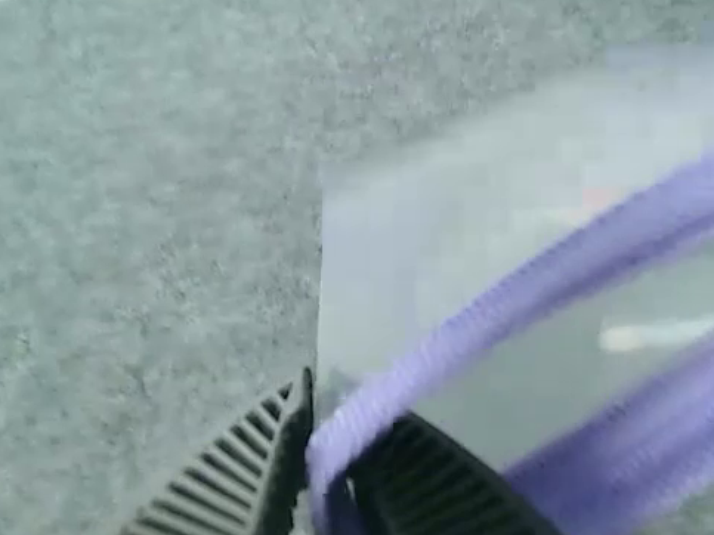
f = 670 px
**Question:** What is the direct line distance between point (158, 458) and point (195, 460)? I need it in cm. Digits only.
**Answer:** 19.6

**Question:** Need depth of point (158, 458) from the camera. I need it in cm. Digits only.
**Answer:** 28.1

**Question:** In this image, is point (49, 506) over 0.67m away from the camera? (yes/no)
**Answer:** no

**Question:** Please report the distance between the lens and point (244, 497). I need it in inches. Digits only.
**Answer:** 3.7

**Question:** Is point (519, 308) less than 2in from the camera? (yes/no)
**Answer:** no

